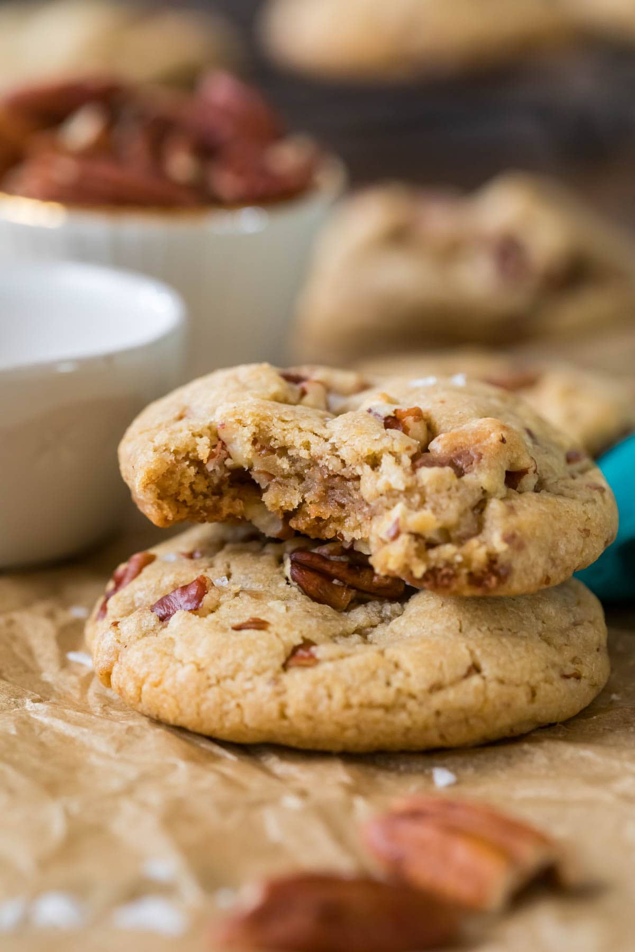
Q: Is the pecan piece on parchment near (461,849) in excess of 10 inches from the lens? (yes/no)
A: No
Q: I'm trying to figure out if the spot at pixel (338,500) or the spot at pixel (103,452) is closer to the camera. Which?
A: Should be the spot at pixel (338,500).
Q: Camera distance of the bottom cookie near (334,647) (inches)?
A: 8.8 inches from the camera.
